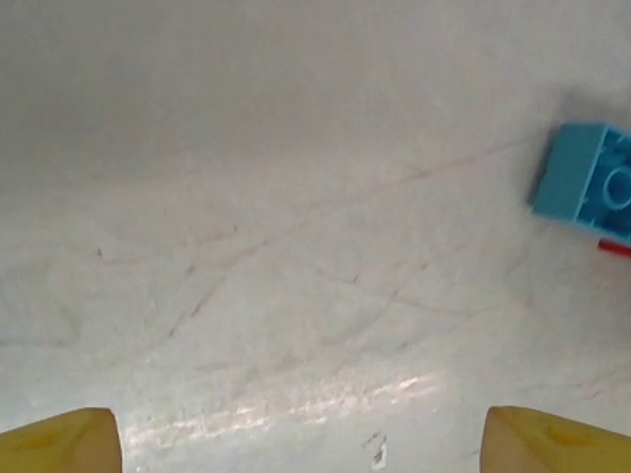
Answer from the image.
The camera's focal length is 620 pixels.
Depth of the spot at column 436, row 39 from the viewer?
Looks like 18.5 cm.
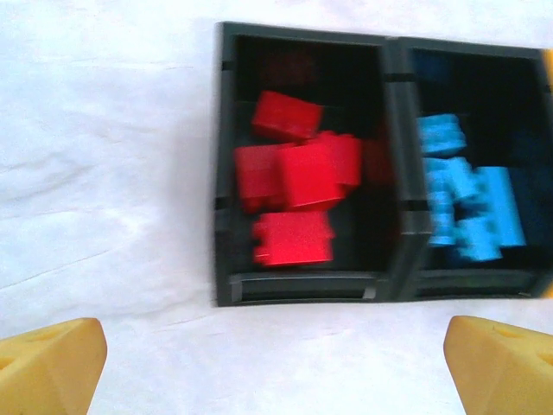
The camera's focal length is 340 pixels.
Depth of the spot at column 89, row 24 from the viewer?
Looks like 29.6 cm.
